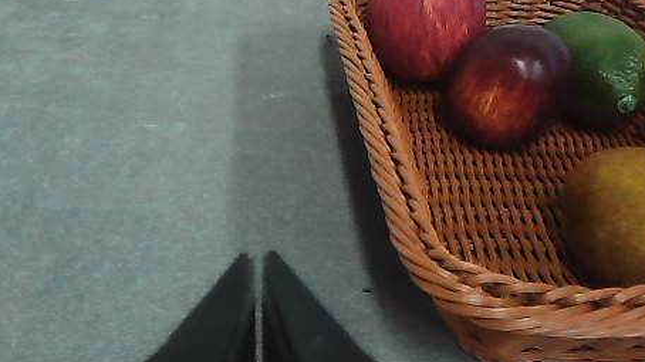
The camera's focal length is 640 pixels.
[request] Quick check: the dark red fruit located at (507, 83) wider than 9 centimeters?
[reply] no
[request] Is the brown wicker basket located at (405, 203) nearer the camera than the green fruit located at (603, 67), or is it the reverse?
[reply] the brown wicker basket
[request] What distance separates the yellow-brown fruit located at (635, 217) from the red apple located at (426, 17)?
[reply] 15.8 centimeters
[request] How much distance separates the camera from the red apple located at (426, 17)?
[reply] 35.8 centimeters
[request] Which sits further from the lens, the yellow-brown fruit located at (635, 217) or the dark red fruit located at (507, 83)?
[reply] the dark red fruit
